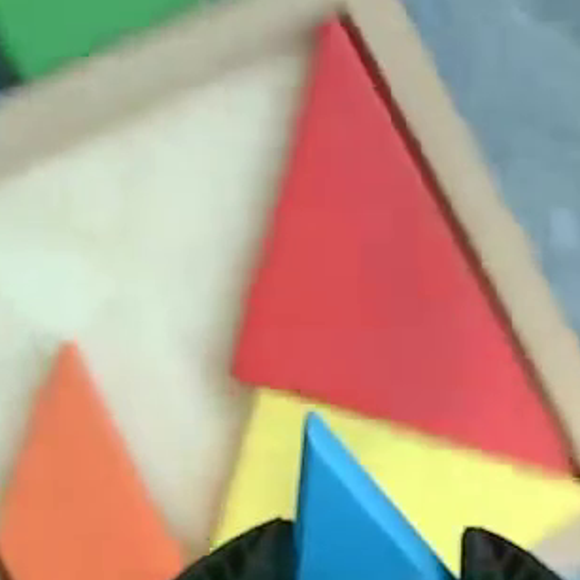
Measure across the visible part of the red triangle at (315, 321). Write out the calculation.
Physical size ~ 4.7 cm
Endpoints: (232, 367), (459, 242)
Size in pixels = sqrt((459 - 232)**2 + (367 - 242)**2) = 259 px
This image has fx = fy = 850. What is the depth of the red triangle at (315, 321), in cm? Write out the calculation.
Distance from the camera = focal length * physical size / size in pixels = 850 * 4.7 / 259 = 15.4 cm
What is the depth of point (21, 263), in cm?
14.8
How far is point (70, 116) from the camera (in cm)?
14.3
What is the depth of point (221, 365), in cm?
15.5
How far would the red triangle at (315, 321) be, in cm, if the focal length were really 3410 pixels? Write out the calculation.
Distance from the camera = focal length * physical size / size in pixels = 3410 * 4.7 / 259 = 61.9 cm
